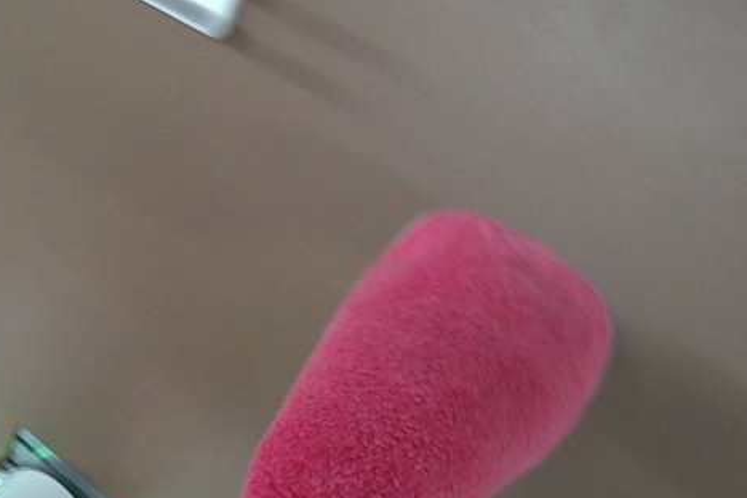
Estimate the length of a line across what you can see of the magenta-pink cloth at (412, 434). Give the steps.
Actual size ≈ 6.7 cm
Edge pixels: (307, 361), (495, 491)
Size in the image = √((495 - 307)² + (491 - 361)²) = 229 px
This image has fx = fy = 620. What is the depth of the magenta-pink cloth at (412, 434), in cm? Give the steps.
Depth = focal length · actual size / size in the image = 620 · 6.7 / 229 = 18.1 cm
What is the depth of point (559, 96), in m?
0.415
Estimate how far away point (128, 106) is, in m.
0.546
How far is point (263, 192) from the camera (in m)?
0.516
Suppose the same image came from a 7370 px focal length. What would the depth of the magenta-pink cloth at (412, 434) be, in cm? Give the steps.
Depth = focal length · actual size / size in the image = 7370 · 6.7 / 229 = 215.6 cm
